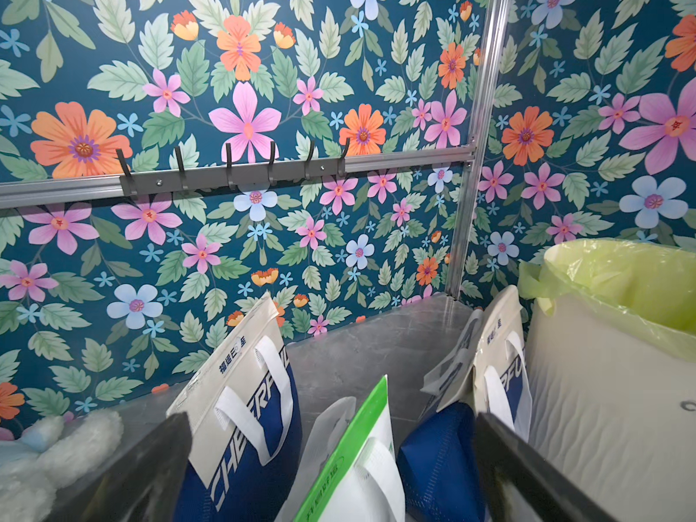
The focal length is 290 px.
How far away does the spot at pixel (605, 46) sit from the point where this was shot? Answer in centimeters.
56.1 cm
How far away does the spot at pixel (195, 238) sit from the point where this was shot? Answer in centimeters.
54.5 cm
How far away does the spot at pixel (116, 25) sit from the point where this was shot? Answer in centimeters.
39.6 cm
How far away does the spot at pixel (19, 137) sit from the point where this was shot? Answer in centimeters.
38.2 cm
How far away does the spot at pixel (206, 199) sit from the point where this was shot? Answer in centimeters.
53.3 cm
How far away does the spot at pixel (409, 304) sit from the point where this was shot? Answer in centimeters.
86.6 cm
